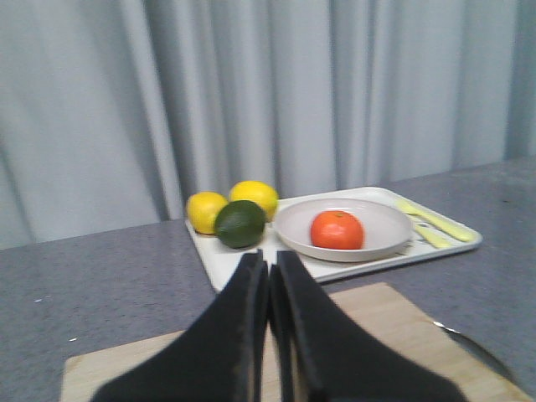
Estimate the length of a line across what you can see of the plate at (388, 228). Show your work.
Real span ≈ 19.2 cm
Edges: (275, 230), (411, 230)
Apparent span = 411 − 275 = 136 px
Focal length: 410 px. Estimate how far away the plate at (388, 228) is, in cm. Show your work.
Distance from the camera = focal length × real span ÷ apparent span = 410 × 19.2 ÷ 136 = 57.9 cm
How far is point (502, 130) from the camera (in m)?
0.975
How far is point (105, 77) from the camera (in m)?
0.612
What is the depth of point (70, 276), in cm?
53.6
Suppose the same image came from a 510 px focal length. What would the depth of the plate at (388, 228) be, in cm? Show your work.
Distance from the camera = focal length × real span ÷ apparent span = 510 × 19.2 ÷ 136 = 72.0 cm
